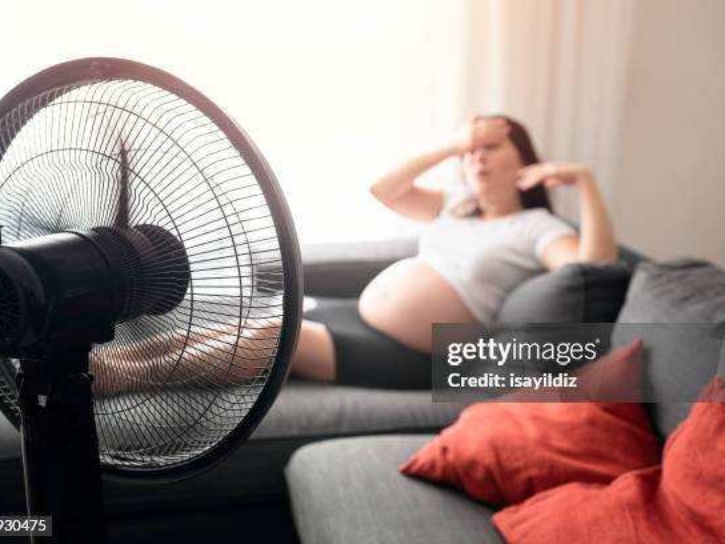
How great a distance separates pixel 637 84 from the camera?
2.49 m

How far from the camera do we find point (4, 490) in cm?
132

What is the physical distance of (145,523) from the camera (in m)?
1.37

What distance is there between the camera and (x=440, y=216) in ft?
5.76

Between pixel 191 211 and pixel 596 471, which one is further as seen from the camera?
pixel 596 471

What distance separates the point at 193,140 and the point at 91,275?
141 mm

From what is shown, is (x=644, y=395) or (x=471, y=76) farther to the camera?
(x=471, y=76)

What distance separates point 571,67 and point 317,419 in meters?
1.51

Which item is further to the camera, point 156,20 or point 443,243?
point 156,20

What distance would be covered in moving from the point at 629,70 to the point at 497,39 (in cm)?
51

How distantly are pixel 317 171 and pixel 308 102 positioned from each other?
0.21 metres

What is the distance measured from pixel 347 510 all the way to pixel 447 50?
157cm

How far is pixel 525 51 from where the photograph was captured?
231cm

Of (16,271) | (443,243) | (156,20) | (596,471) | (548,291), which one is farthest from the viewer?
(156,20)

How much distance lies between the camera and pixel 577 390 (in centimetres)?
120

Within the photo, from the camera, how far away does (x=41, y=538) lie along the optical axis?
67 centimetres

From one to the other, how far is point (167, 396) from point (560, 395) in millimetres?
707

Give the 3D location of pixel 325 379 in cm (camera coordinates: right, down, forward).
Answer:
(-8, 22, 155)

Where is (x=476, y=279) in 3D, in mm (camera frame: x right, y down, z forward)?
(241, 15, 1577)

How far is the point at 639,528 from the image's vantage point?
3.04 feet

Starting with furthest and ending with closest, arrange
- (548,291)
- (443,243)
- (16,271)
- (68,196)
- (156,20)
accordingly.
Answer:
1. (156,20)
2. (443,243)
3. (548,291)
4. (68,196)
5. (16,271)

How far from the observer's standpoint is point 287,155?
7.46 feet

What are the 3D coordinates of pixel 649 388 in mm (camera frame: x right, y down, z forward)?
(447, 182, 1165)
